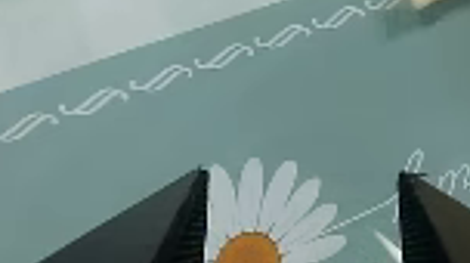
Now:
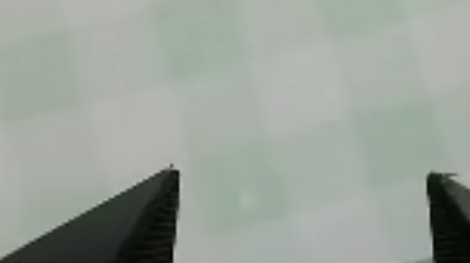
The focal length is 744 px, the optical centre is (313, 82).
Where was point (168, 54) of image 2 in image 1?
out of view
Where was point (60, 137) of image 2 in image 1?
out of view
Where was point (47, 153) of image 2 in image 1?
out of view
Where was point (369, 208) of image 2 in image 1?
out of view
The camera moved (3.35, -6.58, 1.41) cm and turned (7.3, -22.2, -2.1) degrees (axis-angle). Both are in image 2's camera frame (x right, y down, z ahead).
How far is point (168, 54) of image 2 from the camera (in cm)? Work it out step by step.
Same point in image 1: out of view, so can't triangulate
Depth ≈ 35.0 cm
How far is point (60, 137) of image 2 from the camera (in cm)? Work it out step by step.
Same point in image 1: out of view, so can't triangulate
Depth ≈ 34.6 cm
